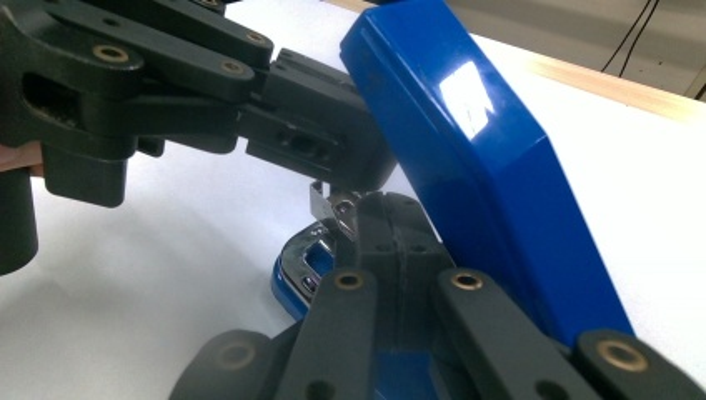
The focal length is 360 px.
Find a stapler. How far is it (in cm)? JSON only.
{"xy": [492, 167], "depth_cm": 6.2}
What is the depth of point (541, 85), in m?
0.267
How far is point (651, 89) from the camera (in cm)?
31.0
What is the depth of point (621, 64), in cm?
111.6
